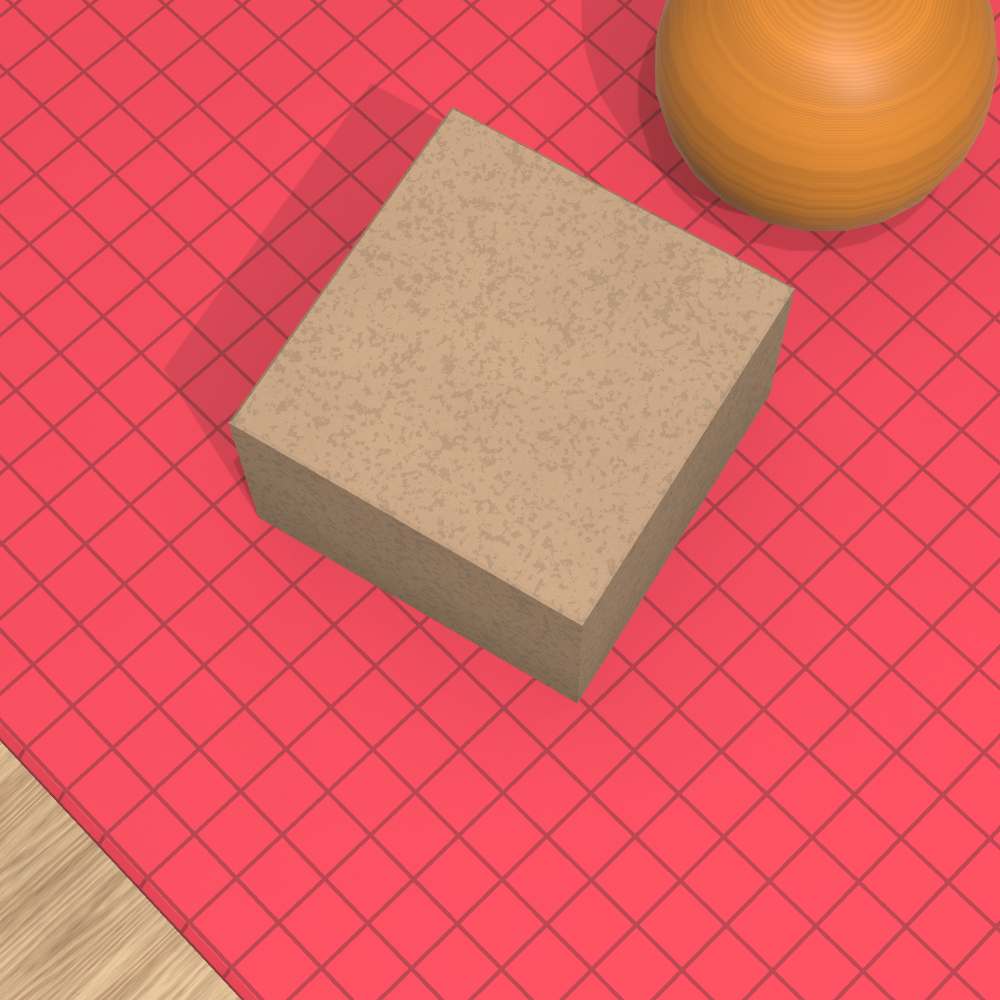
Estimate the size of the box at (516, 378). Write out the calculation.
Real size ≈ 10.7 cm
Edge pixels: (391, 593), (622, 197)
Size in pixels = sqrt((622 - 391)^2 + (593 - 197)^2) = 458 px
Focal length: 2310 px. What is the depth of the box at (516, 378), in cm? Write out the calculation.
Distance = focal length * real size / size in pixels = 2310 * 10.7 / 458 = 54.0 cm
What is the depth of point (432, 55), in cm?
60.4
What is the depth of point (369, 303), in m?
0.511
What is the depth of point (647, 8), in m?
0.608
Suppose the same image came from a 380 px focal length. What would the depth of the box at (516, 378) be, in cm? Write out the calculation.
Distance = focal length * real size / size in pixels = 380 * 10.7 / 458 = 8.9 cm
